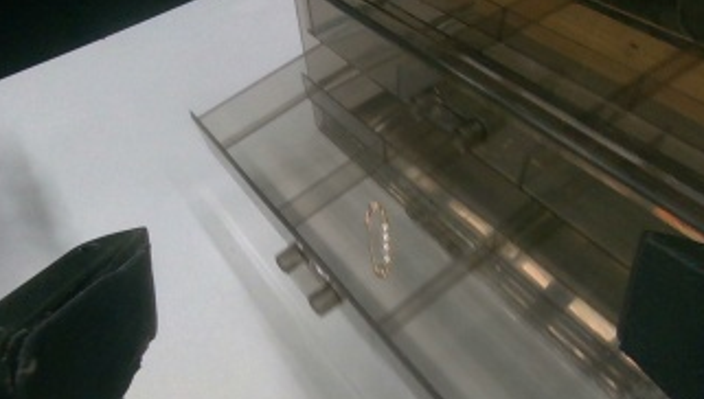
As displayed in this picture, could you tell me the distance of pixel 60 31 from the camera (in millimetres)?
419

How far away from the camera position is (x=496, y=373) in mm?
209

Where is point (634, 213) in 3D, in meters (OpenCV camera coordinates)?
(0.085, 0.004, 0.146)

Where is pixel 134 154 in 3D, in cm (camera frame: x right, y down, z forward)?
(-14.7, -3.0, 31.9)

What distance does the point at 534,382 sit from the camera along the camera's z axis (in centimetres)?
20.5

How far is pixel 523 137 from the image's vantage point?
16.8cm

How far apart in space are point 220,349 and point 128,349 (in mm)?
161

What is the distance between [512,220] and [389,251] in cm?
7.2

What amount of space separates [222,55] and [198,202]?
153mm

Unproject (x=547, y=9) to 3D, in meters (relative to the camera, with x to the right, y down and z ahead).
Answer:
(0.100, -0.097, 0.251)

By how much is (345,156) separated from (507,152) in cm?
13.8

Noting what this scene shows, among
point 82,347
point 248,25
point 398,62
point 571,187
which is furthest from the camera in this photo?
point 248,25

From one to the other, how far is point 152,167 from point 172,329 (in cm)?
12.1

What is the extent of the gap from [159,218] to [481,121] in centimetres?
19.6

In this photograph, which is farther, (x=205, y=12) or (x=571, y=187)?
(x=205, y=12)

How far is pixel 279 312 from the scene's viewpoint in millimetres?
236

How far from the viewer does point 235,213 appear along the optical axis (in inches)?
10.98

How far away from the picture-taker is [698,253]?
7.9 cm

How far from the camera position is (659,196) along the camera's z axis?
138 mm

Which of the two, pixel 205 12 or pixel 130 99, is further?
pixel 205 12

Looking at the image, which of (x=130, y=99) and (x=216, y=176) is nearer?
(x=216, y=176)

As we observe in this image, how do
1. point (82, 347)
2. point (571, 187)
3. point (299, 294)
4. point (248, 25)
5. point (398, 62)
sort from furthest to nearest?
point (248, 25) → point (299, 294) → point (398, 62) → point (571, 187) → point (82, 347)

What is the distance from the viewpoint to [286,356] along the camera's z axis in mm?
221
